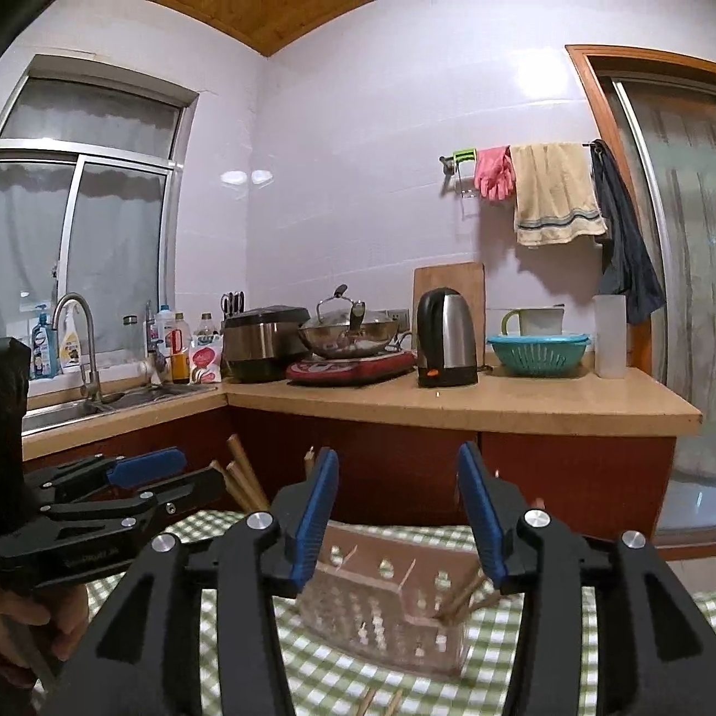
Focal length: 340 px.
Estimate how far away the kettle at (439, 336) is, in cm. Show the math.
True size ≈ 14.0 cm
Endpoints: (417, 338), (474, 335)
Size in the image = √((474 - 417)² + (338 - 335)²) = 57 px
Distance from the camera = focal length · true size / size in the image = 340 · 14.0 / 57 = 83.5 cm
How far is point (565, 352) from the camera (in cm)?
76.6
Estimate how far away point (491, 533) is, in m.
0.078
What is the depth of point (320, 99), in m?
1.298
